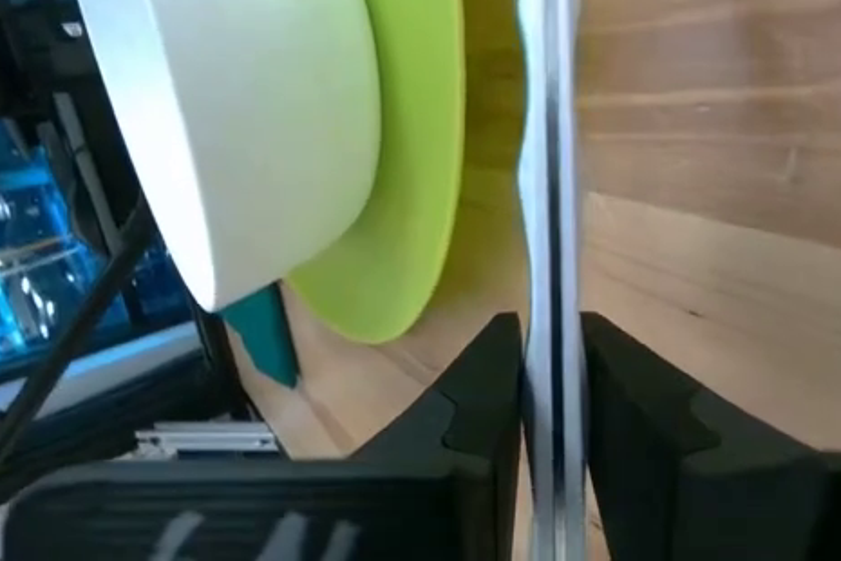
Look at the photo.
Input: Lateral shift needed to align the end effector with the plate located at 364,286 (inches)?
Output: 2.4 inches to the left, roughly.
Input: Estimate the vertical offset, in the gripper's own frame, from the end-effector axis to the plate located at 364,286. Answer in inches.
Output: It's 1.6 inches down in the gripper's frame.
